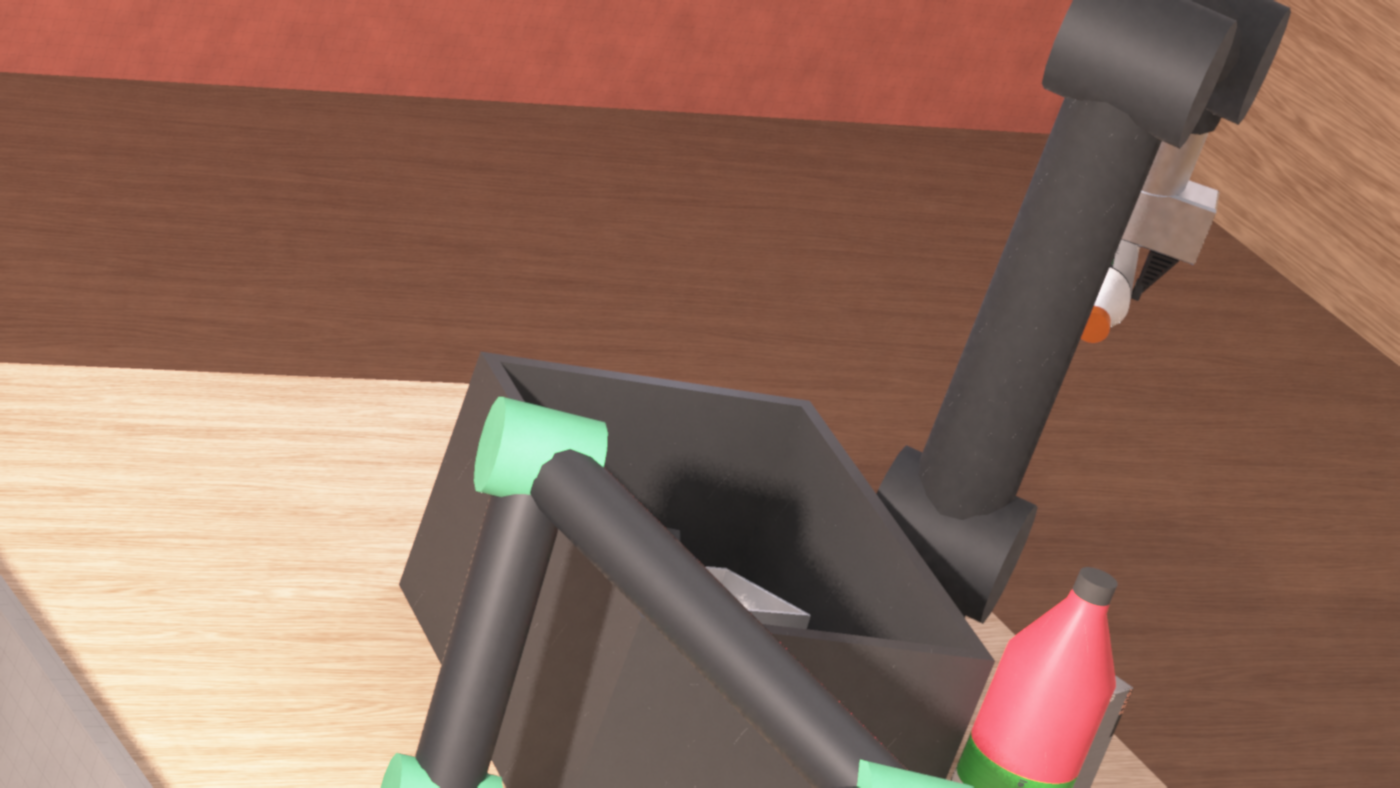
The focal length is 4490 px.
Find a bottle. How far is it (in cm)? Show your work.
Position in the image: (1046, 696)
Edges: (999, 664), (1105, 709)
Apparent size = √((1105 - 999)² + (709 - 664)²) = 115 px
Real size ≈ 8.7 cm
Depth = focal length · real size / apparent size = 4490 · 8.7 / 115 = 339.7 cm
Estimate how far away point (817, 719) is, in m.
2.951
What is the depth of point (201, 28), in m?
6.094
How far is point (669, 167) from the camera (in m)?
6.455
